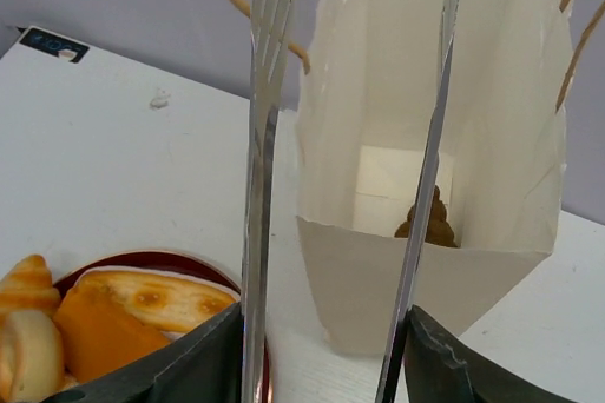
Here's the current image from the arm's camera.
Right now, the bag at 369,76 is 0.378 metres from the gripper tips.
Counting only the direction the gripper points, the croissant at 26,288 is ahead of the jaw tips by 0.190 metres.
In the left-right direction, the croissant at 26,288 is displaced from the claw by 0.319 metres left.
